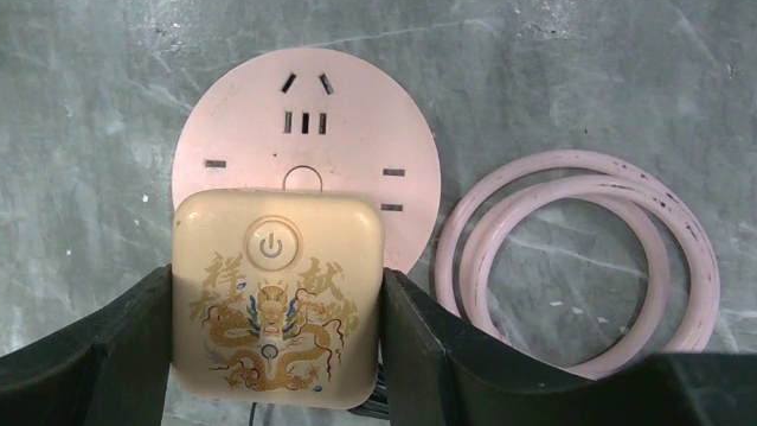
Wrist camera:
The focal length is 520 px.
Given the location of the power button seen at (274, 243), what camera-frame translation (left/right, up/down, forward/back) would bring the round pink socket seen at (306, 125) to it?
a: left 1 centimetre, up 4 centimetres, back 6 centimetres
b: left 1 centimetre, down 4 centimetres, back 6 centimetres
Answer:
b
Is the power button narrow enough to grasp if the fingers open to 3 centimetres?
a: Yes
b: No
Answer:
a
